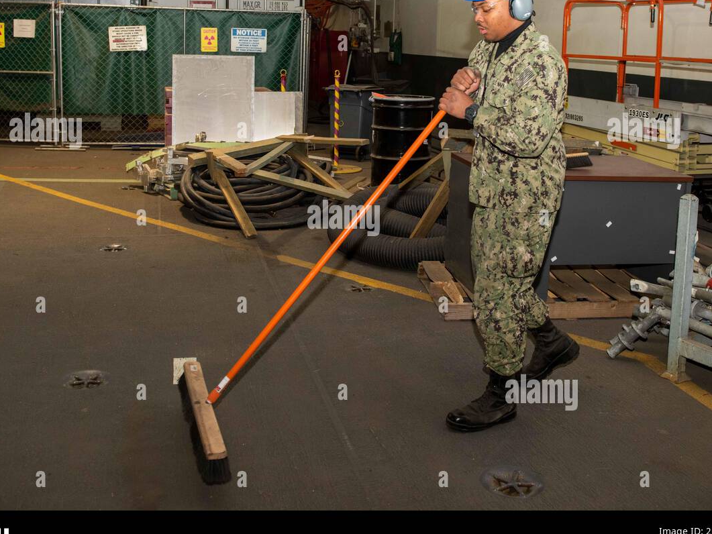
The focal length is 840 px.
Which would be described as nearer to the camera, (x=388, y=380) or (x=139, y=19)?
(x=388, y=380)

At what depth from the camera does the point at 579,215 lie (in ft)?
18.5

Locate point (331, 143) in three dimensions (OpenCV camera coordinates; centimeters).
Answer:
(-30, -152, 1019)

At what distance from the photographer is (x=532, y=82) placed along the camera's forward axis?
3894mm

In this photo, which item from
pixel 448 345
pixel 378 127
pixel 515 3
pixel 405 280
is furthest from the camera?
pixel 378 127

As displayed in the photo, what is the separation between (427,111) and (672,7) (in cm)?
290

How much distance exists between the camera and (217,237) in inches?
321

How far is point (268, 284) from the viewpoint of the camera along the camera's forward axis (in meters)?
6.74

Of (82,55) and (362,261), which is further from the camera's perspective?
(82,55)

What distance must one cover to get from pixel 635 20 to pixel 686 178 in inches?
174

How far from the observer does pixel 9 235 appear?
7993mm

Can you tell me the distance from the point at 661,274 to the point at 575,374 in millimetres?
1627

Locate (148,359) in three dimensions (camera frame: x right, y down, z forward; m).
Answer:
(-1.27, 0.57, 5.12)

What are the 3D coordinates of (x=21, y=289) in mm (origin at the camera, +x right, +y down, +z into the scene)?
(-2570, 173, 6389)

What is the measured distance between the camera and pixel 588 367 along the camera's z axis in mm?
5185

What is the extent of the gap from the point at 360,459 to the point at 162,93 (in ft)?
37.1

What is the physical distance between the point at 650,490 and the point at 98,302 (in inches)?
161

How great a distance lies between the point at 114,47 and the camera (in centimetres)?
1370

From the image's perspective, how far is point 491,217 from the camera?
4158 millimetres

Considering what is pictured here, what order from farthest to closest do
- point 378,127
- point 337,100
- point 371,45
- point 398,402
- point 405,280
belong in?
point 371,45 → point 337,100 → point 378,127 → point 405,280 → point 398,402

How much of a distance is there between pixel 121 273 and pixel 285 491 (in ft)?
12.3

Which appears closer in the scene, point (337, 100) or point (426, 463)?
point (426, 463)

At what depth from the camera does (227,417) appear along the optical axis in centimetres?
439
